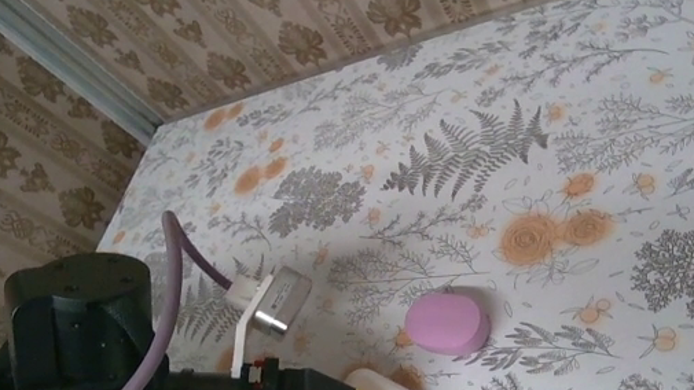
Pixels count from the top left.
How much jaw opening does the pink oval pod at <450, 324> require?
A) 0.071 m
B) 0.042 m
B
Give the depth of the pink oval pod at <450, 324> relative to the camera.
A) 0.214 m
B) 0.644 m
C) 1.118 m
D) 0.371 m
D
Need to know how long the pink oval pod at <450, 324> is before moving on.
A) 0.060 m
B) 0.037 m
A
